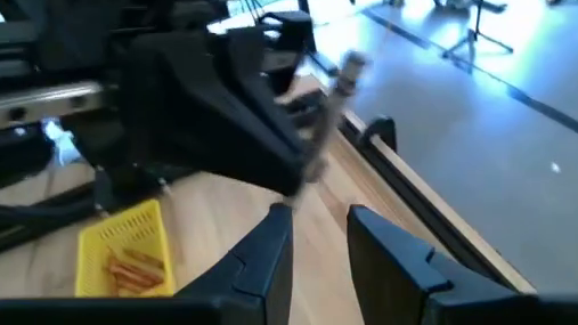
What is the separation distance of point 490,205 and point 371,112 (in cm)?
85.6

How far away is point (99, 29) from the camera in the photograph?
0.505ft

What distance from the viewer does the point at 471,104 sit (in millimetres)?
2002

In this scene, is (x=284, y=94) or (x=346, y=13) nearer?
(x=284, y=94)

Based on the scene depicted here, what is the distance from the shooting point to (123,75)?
0.14 metres

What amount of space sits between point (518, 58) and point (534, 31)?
37.2 centimetres

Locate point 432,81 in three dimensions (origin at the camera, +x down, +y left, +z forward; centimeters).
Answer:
(-49.4, -87.5, 223.5)

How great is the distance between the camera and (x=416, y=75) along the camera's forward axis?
231.0 centimetres

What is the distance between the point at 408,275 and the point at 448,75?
243.9 cm

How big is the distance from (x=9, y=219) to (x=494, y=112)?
2054 mm

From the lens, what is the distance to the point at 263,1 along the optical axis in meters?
3.44

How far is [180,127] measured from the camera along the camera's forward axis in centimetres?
15.6

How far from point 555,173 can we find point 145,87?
185.1 cm

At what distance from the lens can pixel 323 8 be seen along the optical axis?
3.42 m

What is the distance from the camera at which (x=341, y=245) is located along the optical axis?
0.48 m

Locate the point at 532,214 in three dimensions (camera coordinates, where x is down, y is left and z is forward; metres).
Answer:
(0.206, -0.959, 1.440)

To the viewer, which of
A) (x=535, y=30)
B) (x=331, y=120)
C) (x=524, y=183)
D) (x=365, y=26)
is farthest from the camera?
(x=365, y=26)

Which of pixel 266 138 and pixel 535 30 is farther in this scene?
pixel 535 30

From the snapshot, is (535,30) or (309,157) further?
(535,30)

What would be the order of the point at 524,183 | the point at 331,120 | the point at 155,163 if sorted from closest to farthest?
1. the point at 331,120
2. the point at 155,163
3. the point at 524,183

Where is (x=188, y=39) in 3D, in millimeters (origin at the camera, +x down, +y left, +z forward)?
(-49, 40, 147)

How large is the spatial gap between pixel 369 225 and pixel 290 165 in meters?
0.06

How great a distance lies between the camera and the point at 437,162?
1.75 meters
